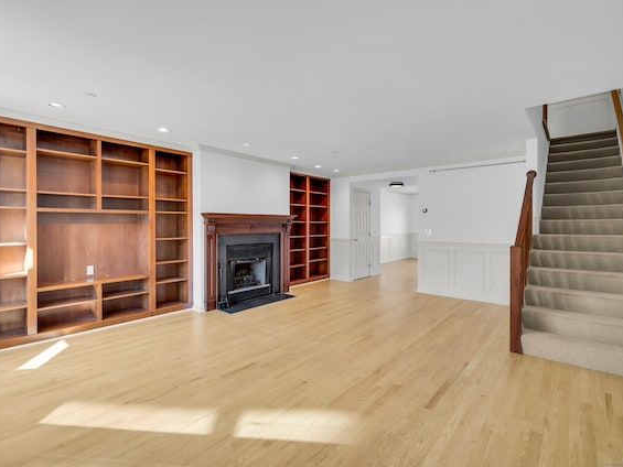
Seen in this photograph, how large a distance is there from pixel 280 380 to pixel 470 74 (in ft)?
9.40

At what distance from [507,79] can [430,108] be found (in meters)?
0.72

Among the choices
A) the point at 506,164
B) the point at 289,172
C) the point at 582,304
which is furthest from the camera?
the point at 289,172

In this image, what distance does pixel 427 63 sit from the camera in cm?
230

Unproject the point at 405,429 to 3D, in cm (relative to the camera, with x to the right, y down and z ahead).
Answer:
(59, 124, 203)

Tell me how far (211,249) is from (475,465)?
3964mm

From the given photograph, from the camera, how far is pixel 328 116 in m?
3.42

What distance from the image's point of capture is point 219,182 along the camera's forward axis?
493 cm

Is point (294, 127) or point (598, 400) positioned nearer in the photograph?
point (598, 400)

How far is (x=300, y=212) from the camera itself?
23.8 ft

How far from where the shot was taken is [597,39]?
6.68ft

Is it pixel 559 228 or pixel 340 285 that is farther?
pixel 340 285

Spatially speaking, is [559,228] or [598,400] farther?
[559,228]

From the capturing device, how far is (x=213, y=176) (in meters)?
4.84

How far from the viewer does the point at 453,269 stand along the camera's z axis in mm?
5709

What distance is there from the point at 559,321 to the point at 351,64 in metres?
3.16

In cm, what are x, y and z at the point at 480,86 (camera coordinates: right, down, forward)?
(141, -123, 269)

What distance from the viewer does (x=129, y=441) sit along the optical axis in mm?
1888

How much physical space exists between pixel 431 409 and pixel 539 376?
1210 mm

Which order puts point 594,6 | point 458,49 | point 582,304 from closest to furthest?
point 594,6, point 458,49, point 582,304

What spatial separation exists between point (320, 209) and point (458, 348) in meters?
4.90

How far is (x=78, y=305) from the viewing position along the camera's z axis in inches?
156

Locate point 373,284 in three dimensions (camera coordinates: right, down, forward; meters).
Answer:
(1.31, 1.09, 6.83)
